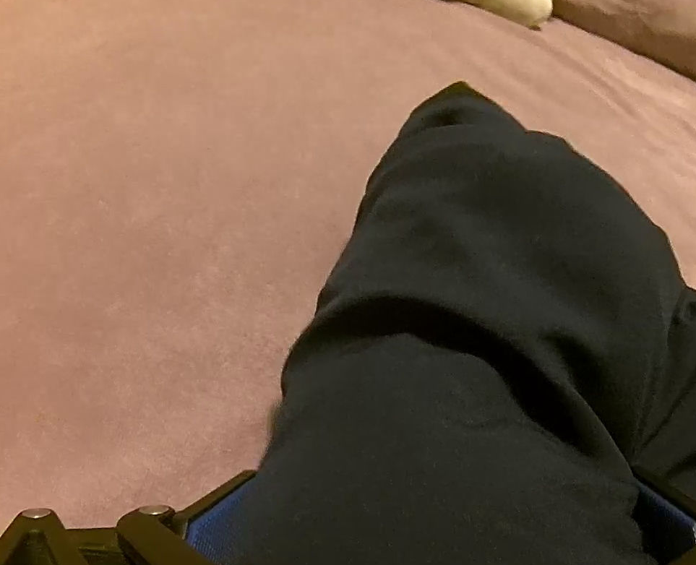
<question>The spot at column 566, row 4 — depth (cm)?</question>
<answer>55.8 cm</answer>
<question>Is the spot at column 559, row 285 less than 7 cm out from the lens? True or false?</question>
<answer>false</answer>
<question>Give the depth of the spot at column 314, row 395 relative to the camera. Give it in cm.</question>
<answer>12.9 cm</answer>
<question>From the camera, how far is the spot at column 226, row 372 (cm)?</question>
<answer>17.6 cm</answer>
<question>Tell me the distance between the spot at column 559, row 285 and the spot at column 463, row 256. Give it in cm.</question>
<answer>2.5 cm</answer>
